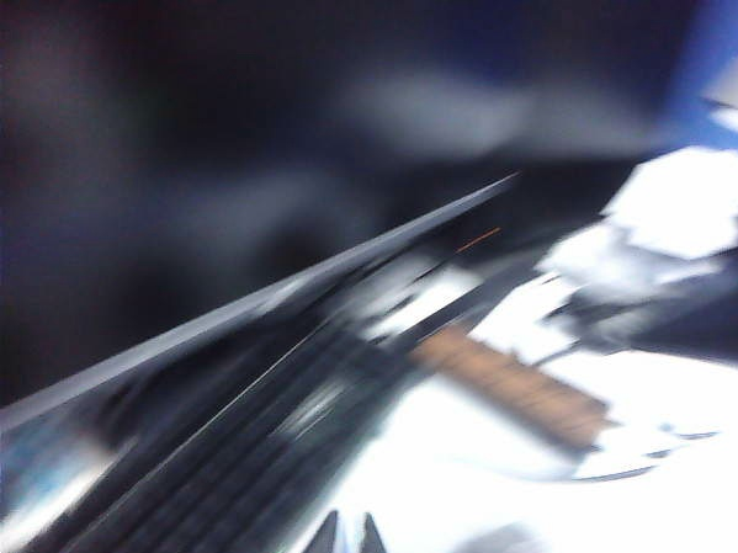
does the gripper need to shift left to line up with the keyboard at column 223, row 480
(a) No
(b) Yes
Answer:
(b)
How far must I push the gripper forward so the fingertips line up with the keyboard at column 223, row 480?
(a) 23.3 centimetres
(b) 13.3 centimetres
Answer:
(a)
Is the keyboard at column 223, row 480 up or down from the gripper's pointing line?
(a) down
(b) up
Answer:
(a)
